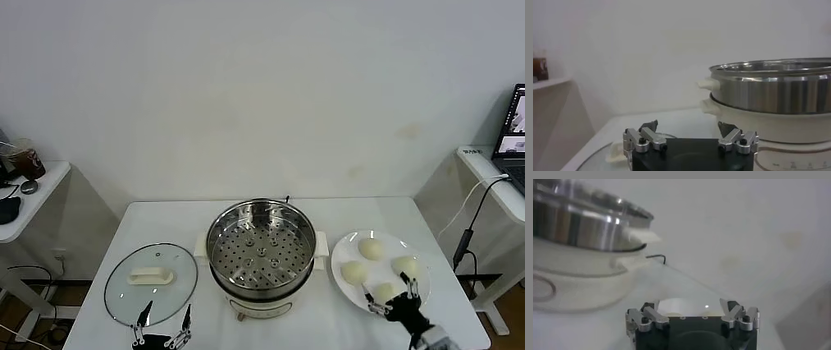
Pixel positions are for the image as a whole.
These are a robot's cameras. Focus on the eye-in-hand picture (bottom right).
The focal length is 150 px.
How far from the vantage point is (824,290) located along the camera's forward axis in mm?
539

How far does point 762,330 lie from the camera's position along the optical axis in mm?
580

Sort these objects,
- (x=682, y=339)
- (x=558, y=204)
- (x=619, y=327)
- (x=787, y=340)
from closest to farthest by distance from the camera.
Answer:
(x=682, y=339), (x=558, y=204), (x=619, y=327), (x=787, y=340)

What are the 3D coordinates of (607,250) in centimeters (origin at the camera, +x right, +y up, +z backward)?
(-13.6, 3.0, -27.4)

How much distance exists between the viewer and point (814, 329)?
1.877ft

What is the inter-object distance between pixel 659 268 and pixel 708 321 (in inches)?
20.15

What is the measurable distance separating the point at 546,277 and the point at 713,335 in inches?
11.19

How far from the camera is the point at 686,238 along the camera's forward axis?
673 mm

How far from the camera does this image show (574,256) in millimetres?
253

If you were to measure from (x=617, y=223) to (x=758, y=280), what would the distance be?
0.55 meters

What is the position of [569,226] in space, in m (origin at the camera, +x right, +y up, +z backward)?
(-0.168, 0.061, -0.224)

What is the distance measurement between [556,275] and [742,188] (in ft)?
2.03

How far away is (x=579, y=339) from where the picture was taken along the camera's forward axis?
268 mm

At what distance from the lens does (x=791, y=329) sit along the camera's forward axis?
60.1cm

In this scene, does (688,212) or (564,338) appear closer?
(564,338)

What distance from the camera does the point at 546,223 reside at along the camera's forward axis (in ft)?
0.71

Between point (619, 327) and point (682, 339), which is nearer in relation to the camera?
point (682, 339)
